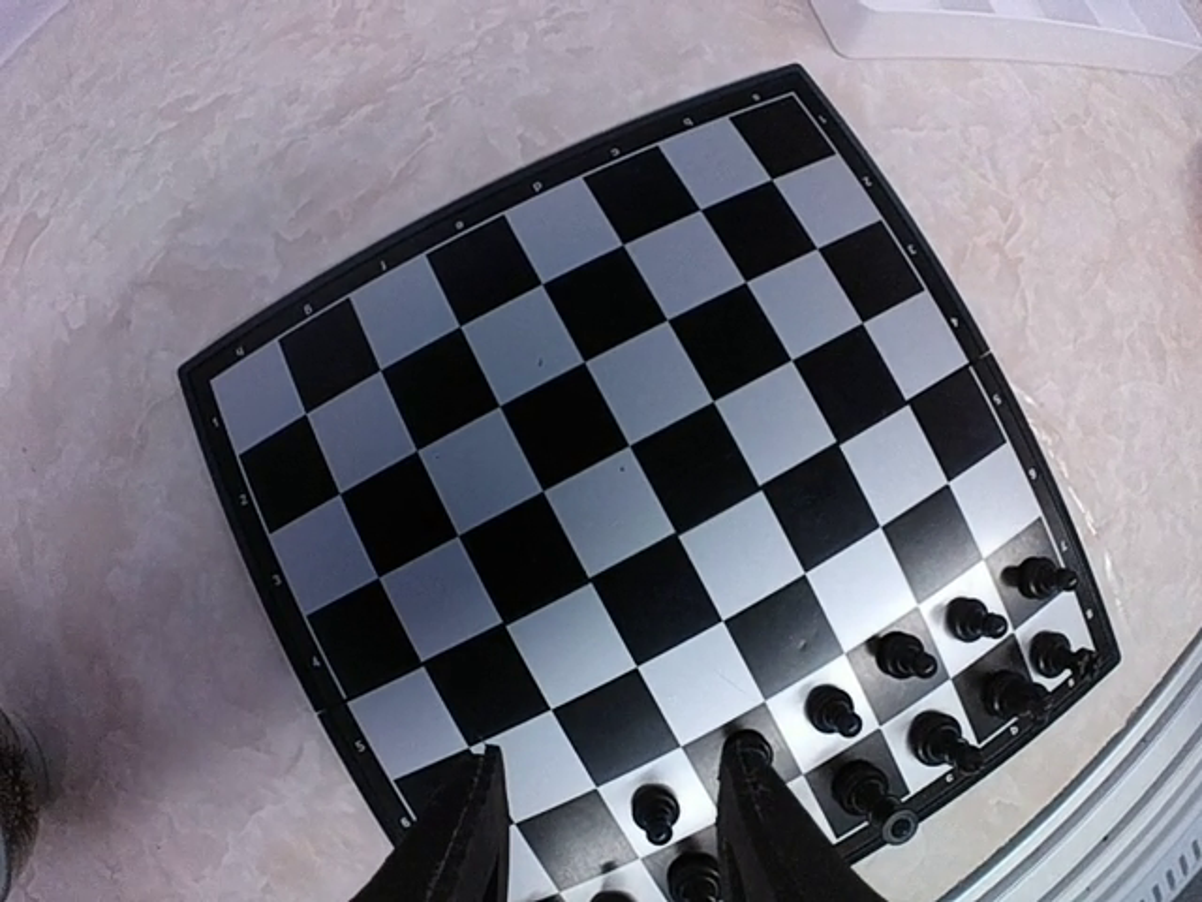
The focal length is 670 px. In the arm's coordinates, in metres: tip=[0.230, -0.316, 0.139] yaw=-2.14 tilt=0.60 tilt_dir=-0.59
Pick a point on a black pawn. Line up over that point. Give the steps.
Black pawn: at (970, 621)
Going straight down, the gripper lands at: (604, 661)
Error right in the image ≈ 0.126 m
Error up in the image ≈ 0.005 m
Image right, in the arm's axes = (cos(yaw), sin(yaw)) = (cos(-2.14), sin(-2.14)) = (-0.539, -0.842)
Image up, in the arm's axes = (-sin(yaw), cos(yaw)) = (0.842, -0.539)
Move = error right * image right + error up * image up = 0.126 * (-0.539, -0.842) + 0.005 * (0.842, -0.539) = (-0.064, -0.109) m
New position = tip + move = (0.230, -0.316) + (-0.064, -0.109) = (0.166, -0.425) m
Length of the move = sqrt((-0.064)^2 + (-0.109)^2) = 0.126 m
Lined up to begin with (within 0.02 m)? 0.126 >= 0.02, so no
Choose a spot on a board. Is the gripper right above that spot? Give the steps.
Board: at (590, 474)
Going straight down, the gripper lands at: (604, 661)
Error right in the image ≈ -0.003 m
Error up in the image ≈ 0.061 m
Image right, in the arm's axes = (cos(yaw), sin(yaw)) = (cos(-2.14), sin(-2.14)) = (-0.539, -0.842)
Image up, in the arm's axes = (-sin(yaw), cos(yaw)) = (0.842, -0.539)
Move = error right * image right + error up * image up = -0.003 * (-0.539, -0.842) + 0.061 * (0.842, -0.539) = (0.053, -0.030) m
New position = tip + move = (0.230, -0.316) + (0.053, -0.030) = (0.283, -0.346) m
Length of the move = sqrt(0.053^2 + (-0.030)^2) = 0.061 m
Lined up (within 0.02 m)? 0.061 >= 0.02, so no
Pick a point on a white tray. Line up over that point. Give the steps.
White tray: at (1103, 36)
Going straight down, the gripper lands at: (604, 661)
Error right in the image ≈ 0.270 m
Error up in the image ≈ 0.281 m
Image right, in the arm's axes = (cos(yaw), sin(yaw)) = (cos(-2.14), sin(-2.14)) = (-0.539, -0.842)
Image up, in the arm's axes = (-sin(yaw), cos(yaw)) = (0.842, -0.539)
Move = error right * image right + error up * image up = 0.270 * (-0.539, -0.842) + 0.281 * (0.842, -0.539) = (0.091, -0.379) m
New position = tip + move = (0.230, -0.316) + (0.091, -0.379) = (0.321, -0.695) m
Length of the move = sqrt(0.091^2 + (-0.379)^2) = 0.390 m
Lined up to begin with (within 0.02 m)? 0.390 >= 0.02, so no
